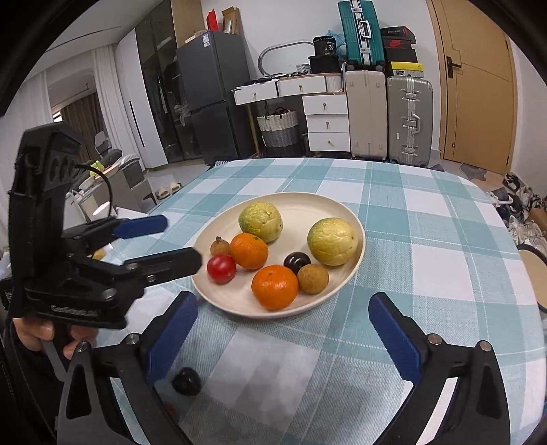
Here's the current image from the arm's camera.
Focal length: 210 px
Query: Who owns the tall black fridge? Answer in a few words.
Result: Can't tell from the photo
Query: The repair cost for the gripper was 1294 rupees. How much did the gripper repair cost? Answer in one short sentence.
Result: The gripper repair cost 1294 rupees.
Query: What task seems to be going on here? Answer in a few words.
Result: Moving fruit with a hand-held gripper
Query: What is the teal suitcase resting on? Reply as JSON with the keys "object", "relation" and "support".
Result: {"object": "teal suitcase", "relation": "on", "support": "grey suitcase"}
Query: Is the camera closer to the desk at [444, 240] than to pixel [215, 374]?
Result: No
